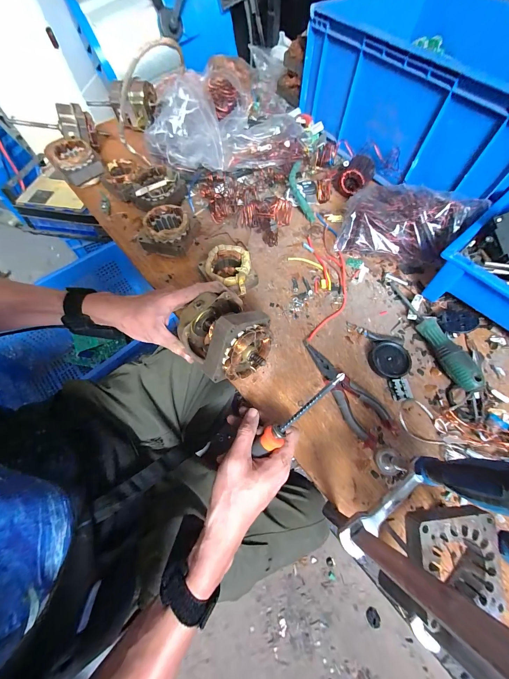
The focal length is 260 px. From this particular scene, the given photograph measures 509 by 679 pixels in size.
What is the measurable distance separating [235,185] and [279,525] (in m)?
0.614

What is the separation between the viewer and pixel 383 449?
32.0 cm

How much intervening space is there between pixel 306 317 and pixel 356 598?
36.43 inches

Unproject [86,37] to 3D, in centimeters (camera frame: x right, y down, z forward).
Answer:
(-51.2, -91.8, 78.7)

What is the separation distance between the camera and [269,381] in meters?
0.364

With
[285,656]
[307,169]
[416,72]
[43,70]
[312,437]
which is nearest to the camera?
[312,437]

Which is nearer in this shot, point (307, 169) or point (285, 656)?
point (307, 169)

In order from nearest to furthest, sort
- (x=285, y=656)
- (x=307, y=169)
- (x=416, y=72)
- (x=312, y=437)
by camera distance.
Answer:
(x=312, y=437)
(x=416, y=72)
(x=307, y=169)
(x=285, y=656)

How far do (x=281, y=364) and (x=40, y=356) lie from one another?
1.054 m

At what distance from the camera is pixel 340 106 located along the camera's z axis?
1.777 ft

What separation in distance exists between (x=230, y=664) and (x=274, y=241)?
109.6 centimetres

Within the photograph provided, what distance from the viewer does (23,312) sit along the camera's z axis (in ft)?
1.078

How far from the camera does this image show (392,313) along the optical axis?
0.408 metres

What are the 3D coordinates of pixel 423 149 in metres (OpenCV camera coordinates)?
(0.291, -0.327, 0.446)

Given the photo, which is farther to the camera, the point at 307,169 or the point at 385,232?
the point at 307,169

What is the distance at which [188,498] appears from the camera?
0.448 m

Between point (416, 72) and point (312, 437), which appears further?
point (416, 72)

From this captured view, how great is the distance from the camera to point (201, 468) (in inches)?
18.65

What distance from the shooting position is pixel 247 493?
0.264 meters

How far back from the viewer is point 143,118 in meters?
0.590

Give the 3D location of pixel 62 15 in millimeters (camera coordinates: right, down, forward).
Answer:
(-576, -970, 775)

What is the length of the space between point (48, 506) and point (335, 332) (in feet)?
1.337

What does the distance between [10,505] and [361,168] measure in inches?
27.23
